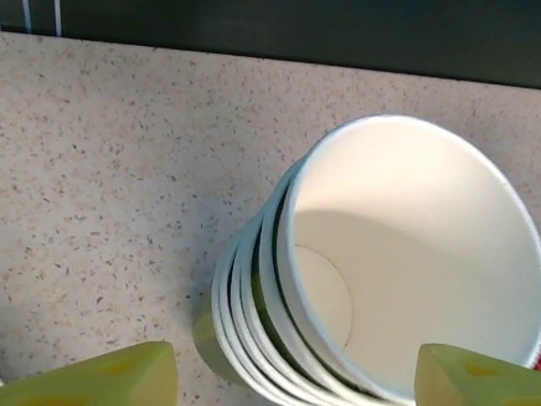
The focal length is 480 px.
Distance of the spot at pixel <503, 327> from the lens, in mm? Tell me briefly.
152 mm or so.
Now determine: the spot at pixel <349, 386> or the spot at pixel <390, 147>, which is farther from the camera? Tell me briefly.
The spot at pixel <390, 147> is farther.
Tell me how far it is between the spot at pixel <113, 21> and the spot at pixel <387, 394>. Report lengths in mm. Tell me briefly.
It comes to 303 mm.
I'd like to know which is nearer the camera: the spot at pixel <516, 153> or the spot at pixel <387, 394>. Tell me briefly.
The nearer one is the spot at pixel <387, 394>.
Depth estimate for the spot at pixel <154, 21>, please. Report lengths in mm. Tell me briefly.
Looks like 337 mm.
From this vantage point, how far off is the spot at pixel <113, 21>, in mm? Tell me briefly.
The depth is 332 mm.
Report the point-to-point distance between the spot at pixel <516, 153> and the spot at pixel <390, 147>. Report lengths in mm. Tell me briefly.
That's roughly 358 mm.
